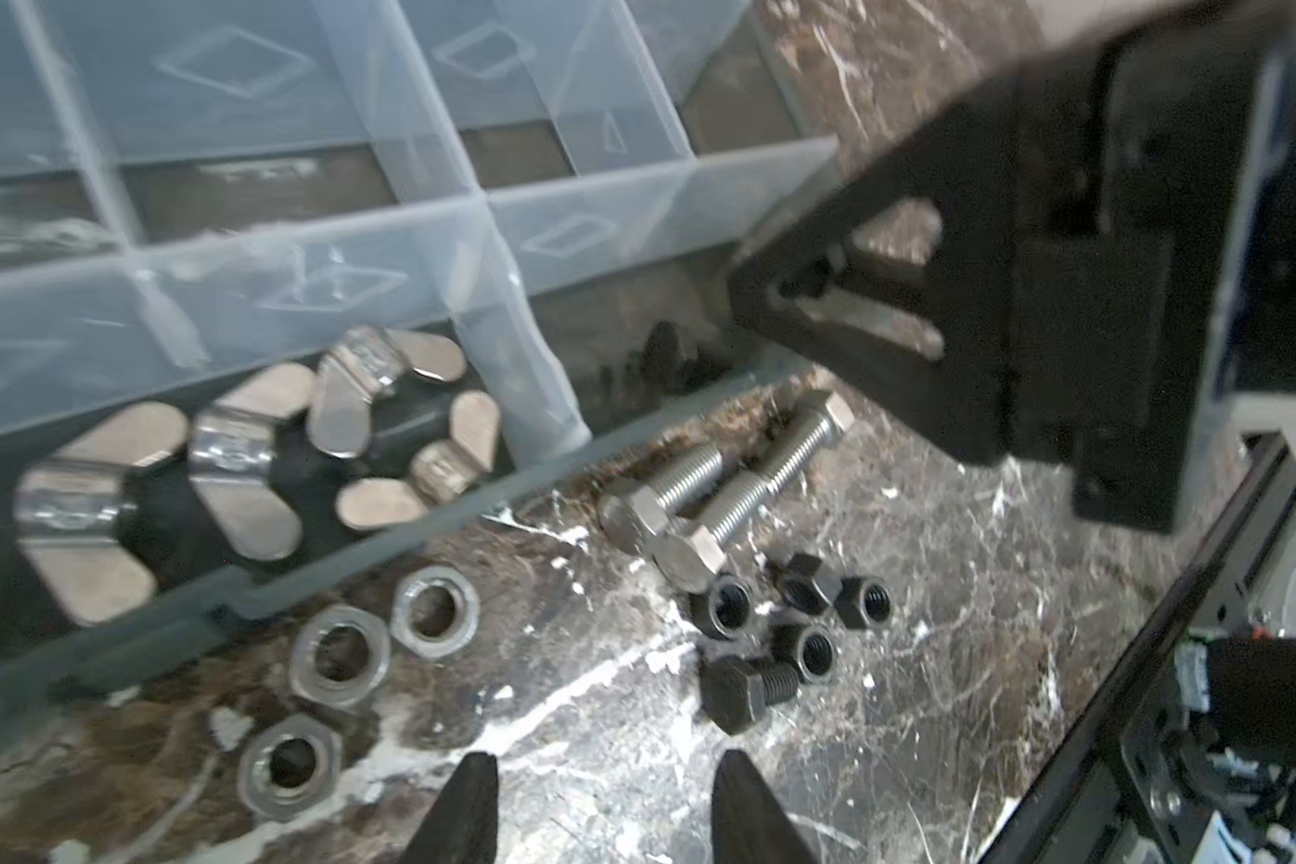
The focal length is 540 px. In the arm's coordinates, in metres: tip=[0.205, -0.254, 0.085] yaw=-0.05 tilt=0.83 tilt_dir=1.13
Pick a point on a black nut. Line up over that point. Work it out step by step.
Black nut: at (809, 584)
Going straight down, the gripper lands at: (497, 729)
Gap right in the picture ≈ 0.110 m
Gap up in the picture ≈ 0.044 m
Picture right, in the arm's axes = (cos(yaw), sin(yaw)) = (cos(-0.05), sin(-0.05)) = (0.999, -0.050)
Picture up, in the arm's axes = (-sin(yaw), cos(yaw)) = (0.050, 0.999)
Move = gap right × picture right + gap up × picture up = 0.110 × (0.999, -0.050) + 0.044 × (0.050, 0.999) = (0.112, 0.038) m
Target = tip + move = (0.205, -0.254) + (0.112, 0.038) = (0.317, -0.216) m
Distance to move = √(0.112² + 0.038²) = 0.118 m
Lined up to begin with (within 0.02 m)? 0.118 ≥ 0.02, so no
